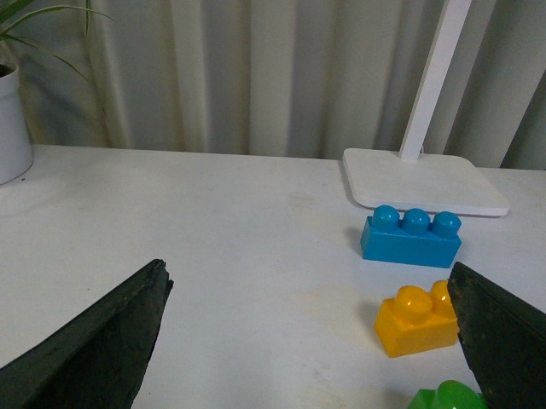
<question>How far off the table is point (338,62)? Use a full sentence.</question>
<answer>Relative to the table, the height of point (338,62) is 14.6 centimeters.</answer>
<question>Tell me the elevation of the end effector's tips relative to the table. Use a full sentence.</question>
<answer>To bring its tips level with the table, the hand must descend 17.7 centimeters.</answer>
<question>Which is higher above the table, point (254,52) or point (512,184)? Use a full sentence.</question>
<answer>The one that's higher is point (254,52).</answer>
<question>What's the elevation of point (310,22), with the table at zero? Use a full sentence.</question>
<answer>Relative to the table, the height of point (310,22) is 20.5 centimeters.</answer>
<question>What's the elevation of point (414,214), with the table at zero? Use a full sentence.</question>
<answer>Relative to the table, the height of point (414,214) is 5.7 centimeters.</answer>
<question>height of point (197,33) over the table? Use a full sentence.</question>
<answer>Relative to the table, the height of point (197,33) is 18.5 centimeters.</answer>
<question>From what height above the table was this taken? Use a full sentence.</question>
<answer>The camera is 24.7 centimeters above the table.</answer>
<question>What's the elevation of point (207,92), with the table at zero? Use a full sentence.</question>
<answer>Relative to the table, the height of point (207,92) is 9.4 centimeters.</answer>
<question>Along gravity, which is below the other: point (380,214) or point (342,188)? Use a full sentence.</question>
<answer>Of point (380,214) and point (342,188), point (342,188) is lower.</answer>
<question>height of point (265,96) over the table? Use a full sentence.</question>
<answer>Point (265,96) is 8.9 centimeters above the table.</answer>
